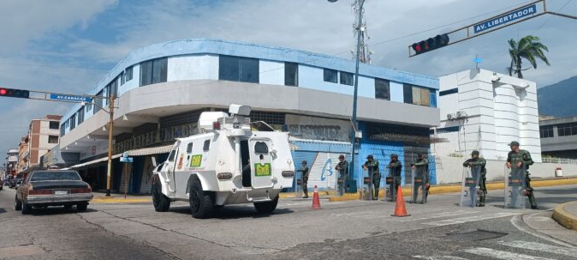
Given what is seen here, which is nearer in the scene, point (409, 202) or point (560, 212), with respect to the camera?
point (560, 212)

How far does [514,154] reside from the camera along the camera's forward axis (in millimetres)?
11757

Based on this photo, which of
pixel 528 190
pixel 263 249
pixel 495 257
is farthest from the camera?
pixel 528 190

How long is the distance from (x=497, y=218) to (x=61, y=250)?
28.0ft

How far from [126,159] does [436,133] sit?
31431 millimetres

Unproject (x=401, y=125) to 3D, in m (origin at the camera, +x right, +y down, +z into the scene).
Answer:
(8.99, -0.34, 36.34)

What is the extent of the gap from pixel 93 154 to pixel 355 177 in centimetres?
3170

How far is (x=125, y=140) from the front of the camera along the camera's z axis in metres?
39.0

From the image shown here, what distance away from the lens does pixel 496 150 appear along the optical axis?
44.8 metres

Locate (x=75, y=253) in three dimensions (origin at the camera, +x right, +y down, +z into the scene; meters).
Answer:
(-3.18, 1.84, 6.80)

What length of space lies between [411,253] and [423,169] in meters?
8.63

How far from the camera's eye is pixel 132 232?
29.4ft

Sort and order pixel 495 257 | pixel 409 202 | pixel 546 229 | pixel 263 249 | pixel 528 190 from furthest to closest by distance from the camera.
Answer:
pixel 409 202 → pixel 528 190 → pixel 546 229 → pixel 263 249 → pixel 495 257

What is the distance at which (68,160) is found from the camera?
57930 millimetres

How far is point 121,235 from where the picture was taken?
28.3 ft

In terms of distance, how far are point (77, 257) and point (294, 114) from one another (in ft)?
77.9

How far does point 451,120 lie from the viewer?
149 feet

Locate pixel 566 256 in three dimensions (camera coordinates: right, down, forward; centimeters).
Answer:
(355, 162, 581)

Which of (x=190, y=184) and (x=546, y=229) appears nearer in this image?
(x=546, y=229)

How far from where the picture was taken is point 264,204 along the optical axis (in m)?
12.4

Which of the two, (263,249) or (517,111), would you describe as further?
(517,111)

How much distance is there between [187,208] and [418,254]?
10.6 meters

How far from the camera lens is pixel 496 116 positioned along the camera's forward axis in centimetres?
4582
